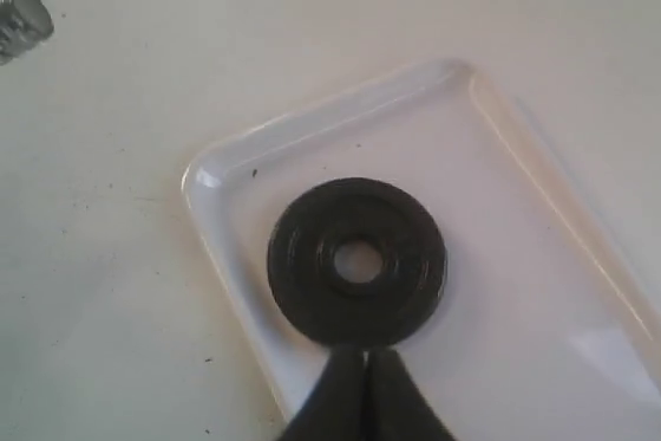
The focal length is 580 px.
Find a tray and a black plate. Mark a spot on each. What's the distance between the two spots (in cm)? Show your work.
Tray: pixel (590, 356), depth: about 28.4 cm
Black plate: pixel (357, 261), depth: about 29.3 cm
Gap in the image plane: about 12.3 cm
Depth gap = 29.3 - 28.4 = 0.9 cm
Total distance = sqrt(gap in the image plane^2 + depth gap^2) = sqrt(12.3^2 + 0.9^2) = 12.3 cm
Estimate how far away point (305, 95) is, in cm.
33.8
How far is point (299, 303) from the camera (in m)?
0.28
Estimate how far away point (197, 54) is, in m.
0.35
